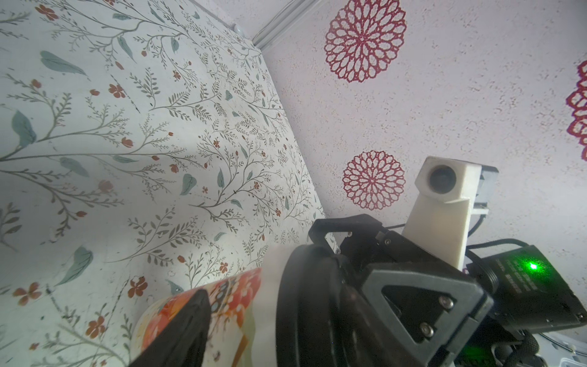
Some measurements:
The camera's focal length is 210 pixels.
further back: point [53, 319] or point [469, 29] = point [469, 29]
further back: point [457, 174] or point [519, 222] = point [519, 222]
further back: point [51, 328] or point [115, 354] = point [115, 354]
point [47, 352] camera distance (inches) = 5.3
Euclidean point [457, 174]–point [53, 319] (inches) = 11.9
